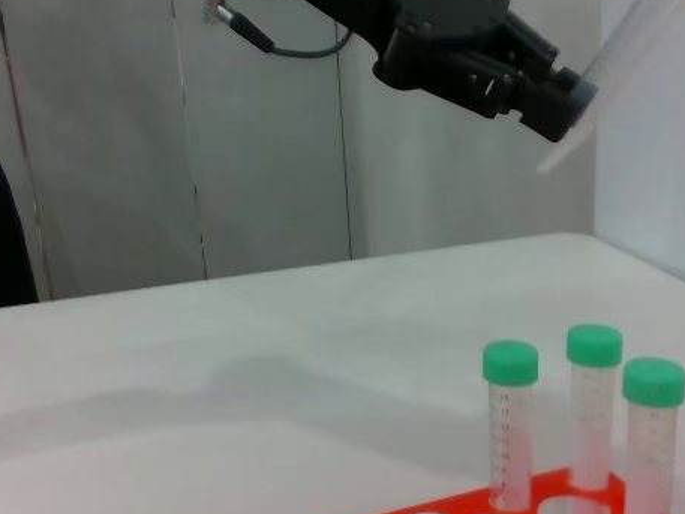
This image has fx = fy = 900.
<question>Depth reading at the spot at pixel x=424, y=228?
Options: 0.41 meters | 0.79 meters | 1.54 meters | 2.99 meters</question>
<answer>1.54 meters</answer>
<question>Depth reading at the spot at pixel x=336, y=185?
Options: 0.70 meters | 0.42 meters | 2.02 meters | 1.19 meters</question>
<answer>2.02 meters</answer>
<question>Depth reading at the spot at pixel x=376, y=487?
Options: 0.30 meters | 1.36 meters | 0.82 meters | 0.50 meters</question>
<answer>0.50 meters</answer>
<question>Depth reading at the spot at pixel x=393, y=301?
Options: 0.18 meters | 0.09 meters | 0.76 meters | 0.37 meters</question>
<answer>0.76 meters</answer>
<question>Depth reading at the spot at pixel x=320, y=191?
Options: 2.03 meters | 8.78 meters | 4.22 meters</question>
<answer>2.03 meters</answer>
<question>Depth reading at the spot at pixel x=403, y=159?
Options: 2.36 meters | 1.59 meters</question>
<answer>1.59 meters</answer>
